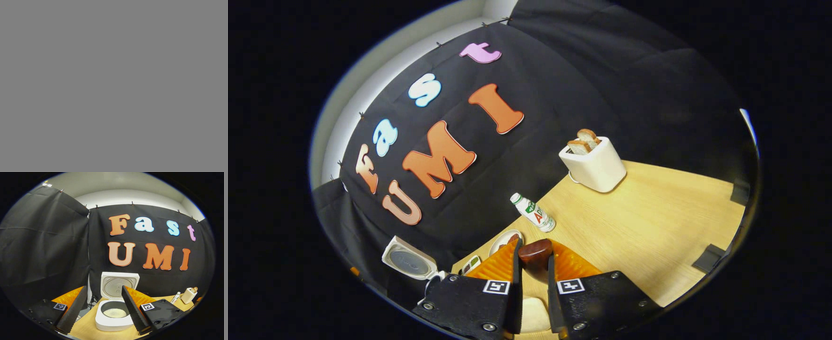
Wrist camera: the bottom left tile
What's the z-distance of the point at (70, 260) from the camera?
Approximately 27.2 in
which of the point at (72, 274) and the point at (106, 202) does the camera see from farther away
The point at (106, 202)
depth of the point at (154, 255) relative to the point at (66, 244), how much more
Approximately 4.8 in
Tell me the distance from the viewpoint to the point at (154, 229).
Approximately 28.6 in
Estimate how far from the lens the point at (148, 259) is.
Approximately 29.9 in
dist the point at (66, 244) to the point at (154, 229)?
Approximately 38.9 in
